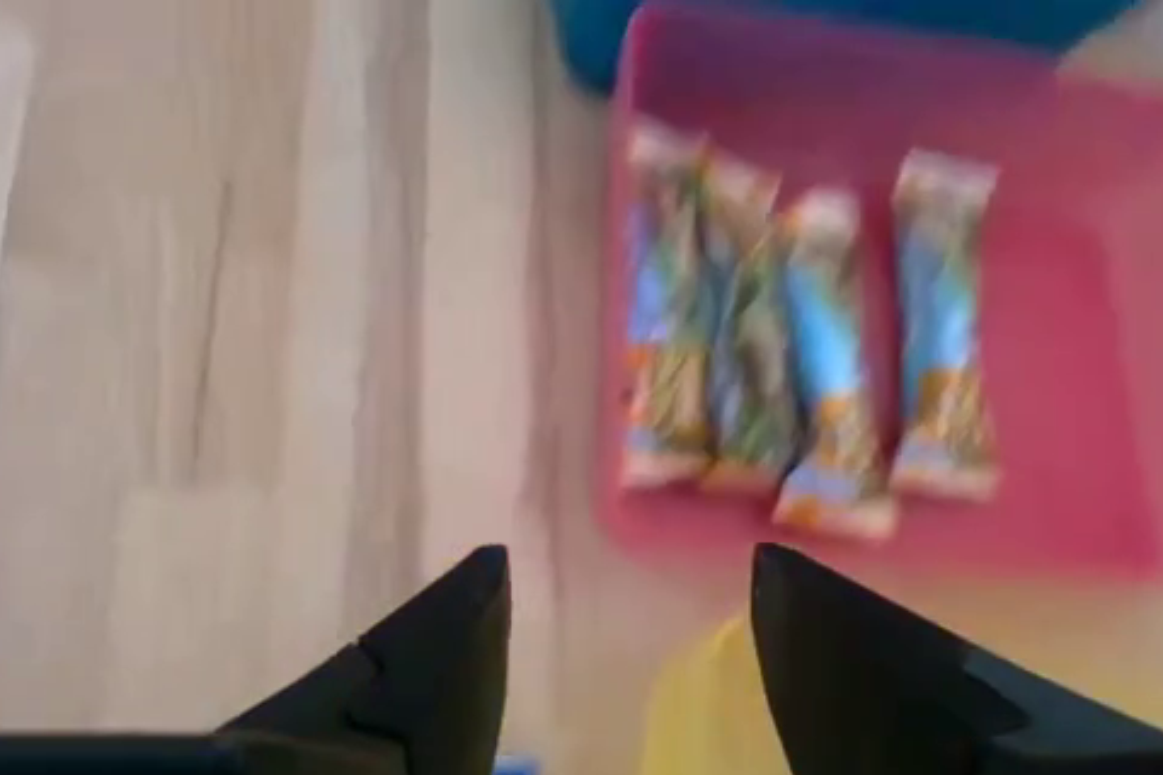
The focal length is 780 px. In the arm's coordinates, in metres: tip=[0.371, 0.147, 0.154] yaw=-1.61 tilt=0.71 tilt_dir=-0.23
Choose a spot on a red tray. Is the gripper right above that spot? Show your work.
Red tray: at (1149, 311)
Spot straight below the gripper: (508, 650)
Offset right in the image ~ 0.248 m
Offset up in the image ~ 0.132 m
Image right, in the arm's axes = (cos(yaw), sin(yaw)) = (cos(-1.61), sin(-1.61)) = (-0.039, -0.999)
Image up, in the arm's axes = (-sin(yaw), cos(yaw)) = (0.999, -0.039)
Move = offset right * image right + offset up * image up = 0.248 * (-0.039, -0.999) + 0.132 * (0.999, -0.039) = (0.122, -0.253) m
Goal = tip + move = (0.371, 0.147) + (0.122, -0.253) = (0.493, -0.106) m
Distance to move = sqrt(0.122**2 + (-0.253)**2) = 0.281 m
Lined up (within 0.02 m)? 0.281 >= 0.02, so no
